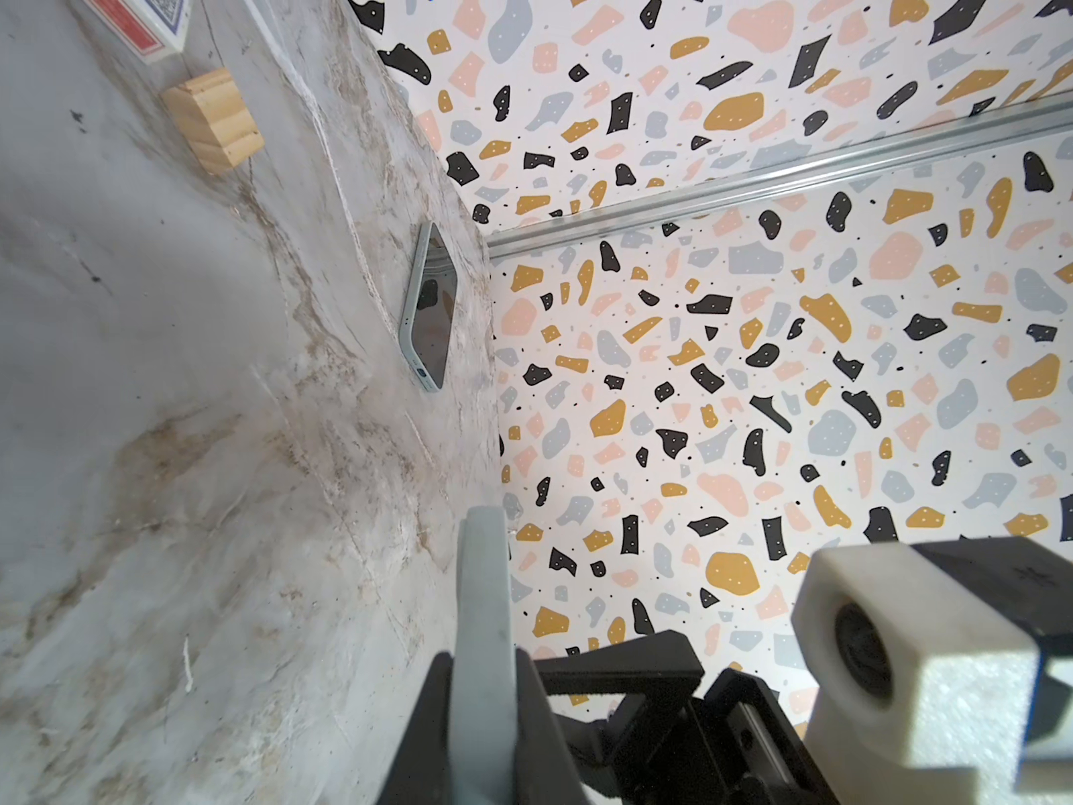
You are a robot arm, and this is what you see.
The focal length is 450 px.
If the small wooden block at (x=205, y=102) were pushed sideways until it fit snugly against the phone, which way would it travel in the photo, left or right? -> right
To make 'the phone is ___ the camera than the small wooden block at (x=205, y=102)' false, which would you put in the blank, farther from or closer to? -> closer to
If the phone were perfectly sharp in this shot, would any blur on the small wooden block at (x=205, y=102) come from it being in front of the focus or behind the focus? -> in front of the focus
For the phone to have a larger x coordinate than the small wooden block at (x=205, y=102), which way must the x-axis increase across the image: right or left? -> right
